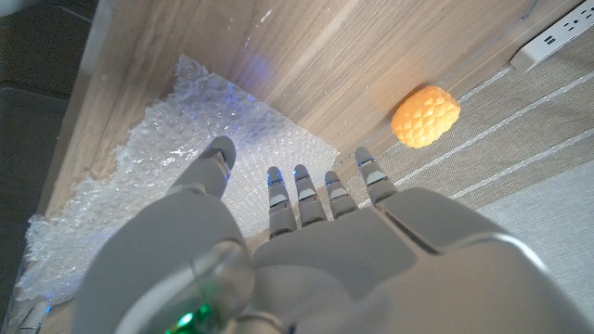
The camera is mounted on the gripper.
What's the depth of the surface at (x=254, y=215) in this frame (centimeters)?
I'd say 50.7 centimeters.
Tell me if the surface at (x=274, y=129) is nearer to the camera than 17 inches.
yes
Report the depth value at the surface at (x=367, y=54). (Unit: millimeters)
Looks like 207 millimeters.
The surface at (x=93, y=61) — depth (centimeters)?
Maybe 10.3 centimeters.
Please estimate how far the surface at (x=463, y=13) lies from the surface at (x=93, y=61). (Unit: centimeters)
My estimate is 34.4 centimeters.
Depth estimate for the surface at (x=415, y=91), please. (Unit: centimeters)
Around 36.9 centimeters.
